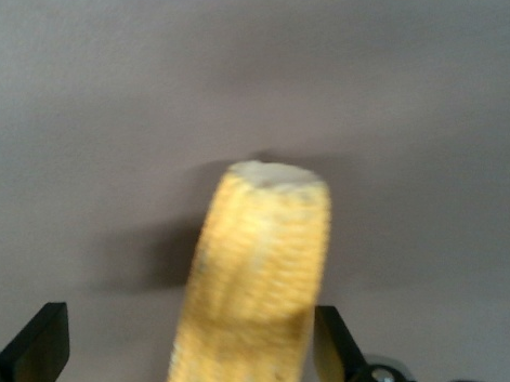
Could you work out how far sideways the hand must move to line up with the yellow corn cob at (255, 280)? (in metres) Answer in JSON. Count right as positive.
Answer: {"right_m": 0.021}
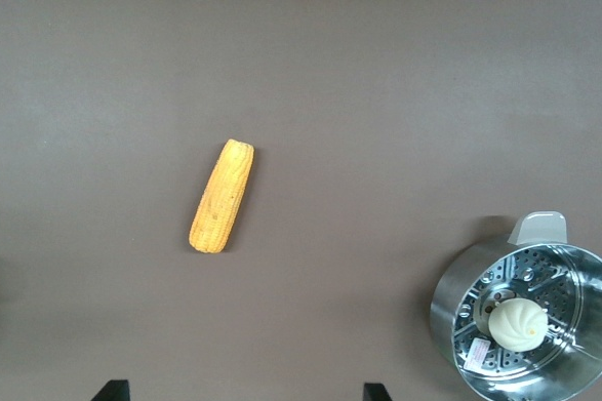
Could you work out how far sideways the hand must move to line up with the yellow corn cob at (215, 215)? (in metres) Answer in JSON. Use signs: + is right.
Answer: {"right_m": -0.065}
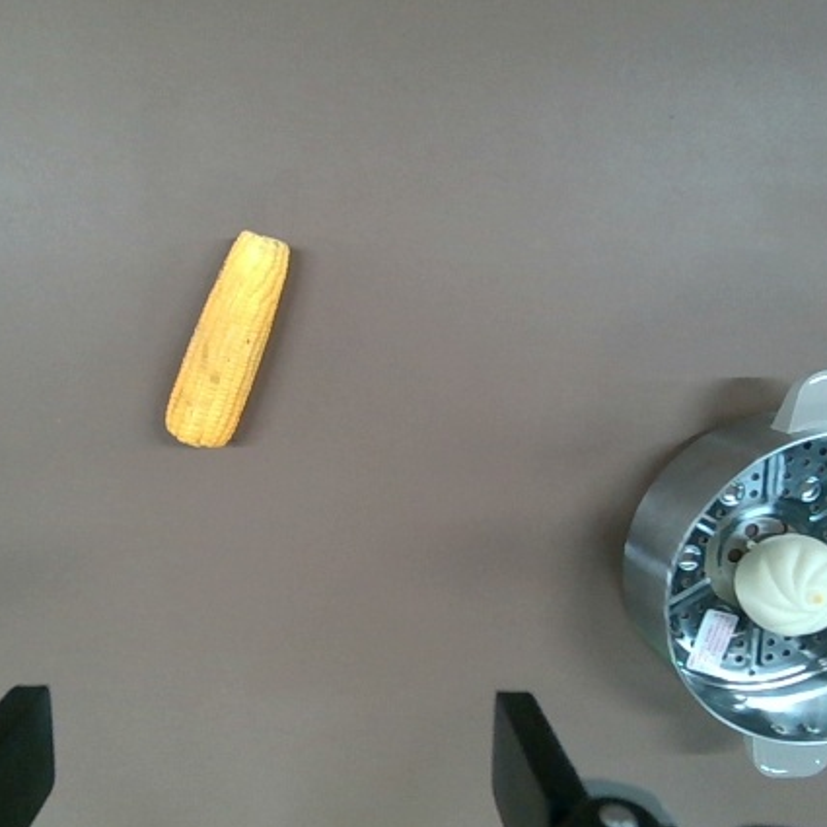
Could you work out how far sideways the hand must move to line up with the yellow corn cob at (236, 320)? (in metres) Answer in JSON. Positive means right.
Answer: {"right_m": -0.049}
